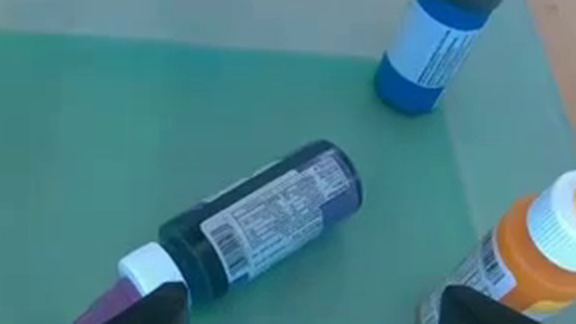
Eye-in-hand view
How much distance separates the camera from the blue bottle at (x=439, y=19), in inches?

11.0

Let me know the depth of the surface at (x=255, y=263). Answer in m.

0.244

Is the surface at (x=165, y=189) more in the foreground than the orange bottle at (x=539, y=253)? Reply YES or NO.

NO.

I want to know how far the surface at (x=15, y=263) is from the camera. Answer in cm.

24.4

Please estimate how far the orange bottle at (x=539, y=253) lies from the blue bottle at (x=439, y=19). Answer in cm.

11.9

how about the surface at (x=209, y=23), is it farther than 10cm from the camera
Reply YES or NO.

YES.

